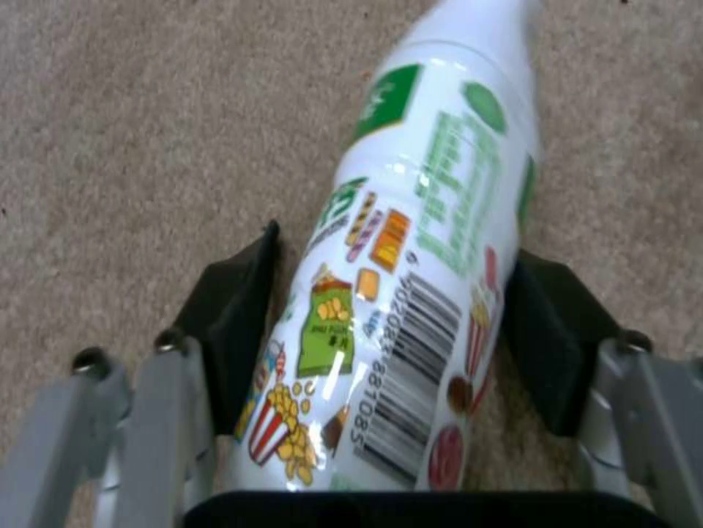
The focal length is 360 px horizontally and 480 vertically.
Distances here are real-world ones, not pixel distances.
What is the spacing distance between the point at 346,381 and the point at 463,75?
7.6 centimetres

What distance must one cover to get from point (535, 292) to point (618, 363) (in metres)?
0.025

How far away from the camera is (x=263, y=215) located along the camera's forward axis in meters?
0.155

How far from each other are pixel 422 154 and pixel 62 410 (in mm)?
94

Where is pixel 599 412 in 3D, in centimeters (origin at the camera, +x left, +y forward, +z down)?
(-5.8, 8.4, 2.6)

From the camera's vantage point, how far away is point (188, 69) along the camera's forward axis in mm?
172

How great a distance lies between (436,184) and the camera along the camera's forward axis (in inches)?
3.93

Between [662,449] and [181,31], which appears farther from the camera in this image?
[181,31]

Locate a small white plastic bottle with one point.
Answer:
(417, 234)

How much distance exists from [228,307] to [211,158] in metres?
0.085

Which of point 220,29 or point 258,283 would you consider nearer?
point 258,283

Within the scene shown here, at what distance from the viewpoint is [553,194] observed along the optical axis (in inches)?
5.69

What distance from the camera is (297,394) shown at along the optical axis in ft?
0.283

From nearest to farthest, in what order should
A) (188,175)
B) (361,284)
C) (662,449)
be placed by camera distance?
(662,449) → (361,284) → (188,175)

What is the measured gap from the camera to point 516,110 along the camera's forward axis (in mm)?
112

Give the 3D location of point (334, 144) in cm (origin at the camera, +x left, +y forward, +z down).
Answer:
(0.9, 15.9, -4.0)

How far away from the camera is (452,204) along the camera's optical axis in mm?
99

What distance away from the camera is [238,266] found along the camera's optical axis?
112mm
